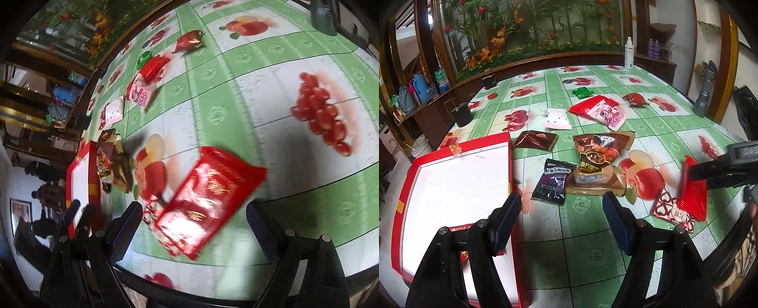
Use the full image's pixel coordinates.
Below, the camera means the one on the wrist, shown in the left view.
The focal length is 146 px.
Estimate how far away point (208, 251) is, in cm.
12.4
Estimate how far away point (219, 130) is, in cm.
14.3
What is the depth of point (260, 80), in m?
0.125
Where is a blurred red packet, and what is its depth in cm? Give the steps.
Location: (208, 196)
Edges: (182, 181), (228, 221)
Span in the image = √((228 − 182)² + (221 − 181)²) = 61 px
Real span ≈ 5.4 cm
Depth = focal length × real span ÷ span in the image = 146 × 5.4 ÷ 61 = 12.9 cm
